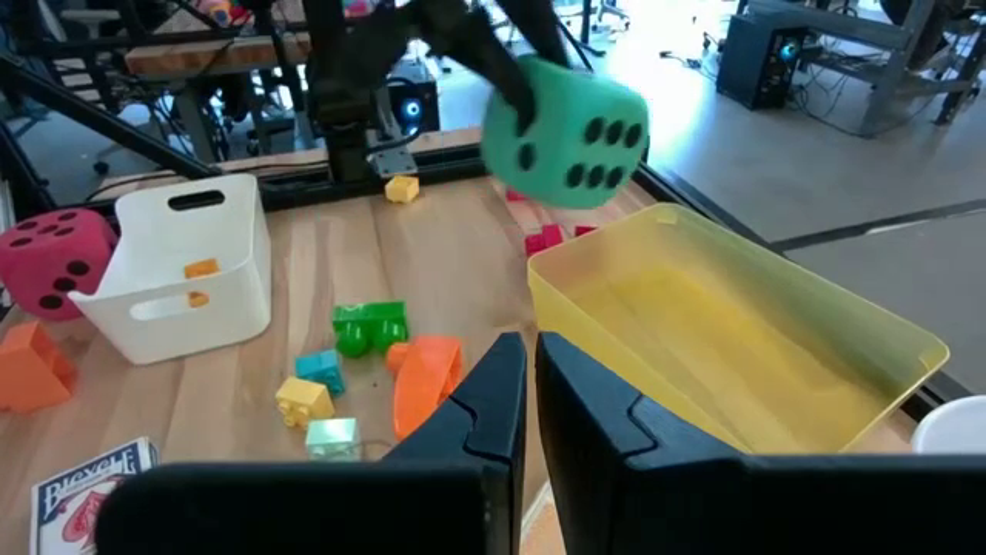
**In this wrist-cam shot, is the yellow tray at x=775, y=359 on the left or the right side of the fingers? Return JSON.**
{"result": "right"}

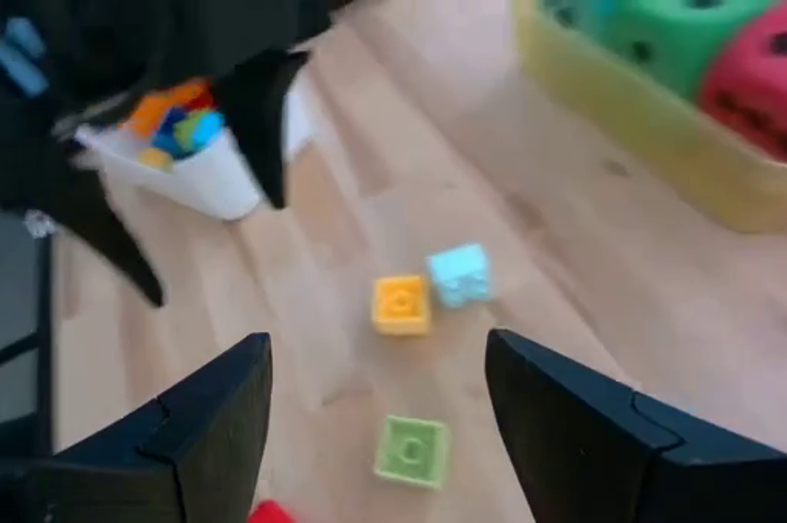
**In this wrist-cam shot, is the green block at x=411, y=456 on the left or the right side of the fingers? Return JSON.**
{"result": "right"}

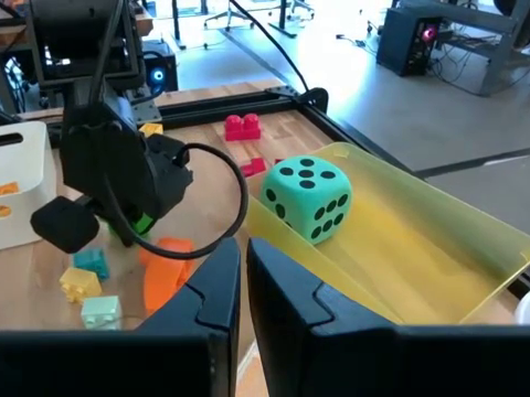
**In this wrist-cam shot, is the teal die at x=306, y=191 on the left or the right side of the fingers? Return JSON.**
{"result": "right"}

